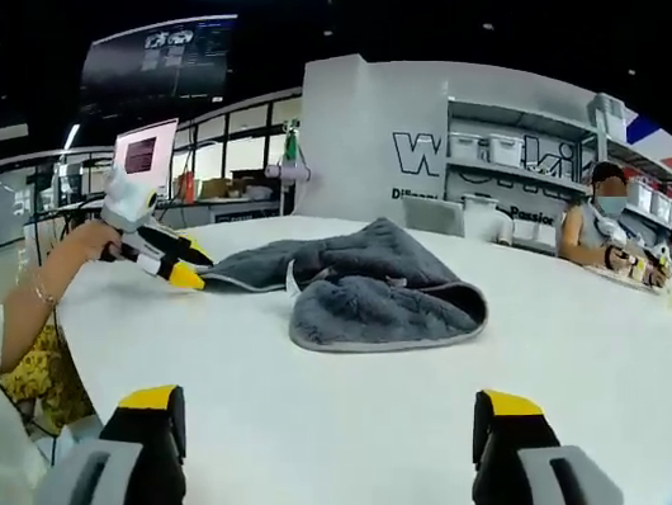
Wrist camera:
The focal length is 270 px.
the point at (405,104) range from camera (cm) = 255
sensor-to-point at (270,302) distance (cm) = 32
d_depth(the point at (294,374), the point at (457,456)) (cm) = 8
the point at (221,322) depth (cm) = 26
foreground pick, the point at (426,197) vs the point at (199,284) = point at (199,284)
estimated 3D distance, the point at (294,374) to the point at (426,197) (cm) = 274
